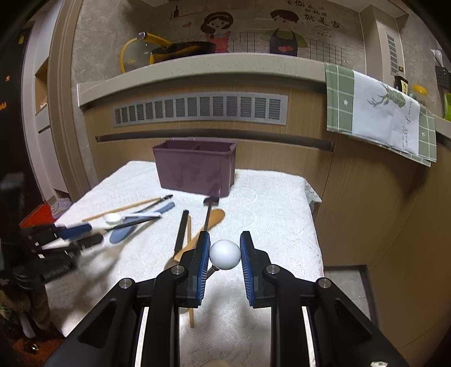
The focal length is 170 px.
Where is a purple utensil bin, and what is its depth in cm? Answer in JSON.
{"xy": [190, 165], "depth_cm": 36.3}
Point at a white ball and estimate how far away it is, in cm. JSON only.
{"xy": [224, 251], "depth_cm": 10.8}
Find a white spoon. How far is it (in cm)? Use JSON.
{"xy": [112, 218], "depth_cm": 30.9}
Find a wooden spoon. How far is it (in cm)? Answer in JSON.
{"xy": [216, 216], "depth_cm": 32.2}
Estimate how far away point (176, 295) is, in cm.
6.5
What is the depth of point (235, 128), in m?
0.454
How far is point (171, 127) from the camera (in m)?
0.491
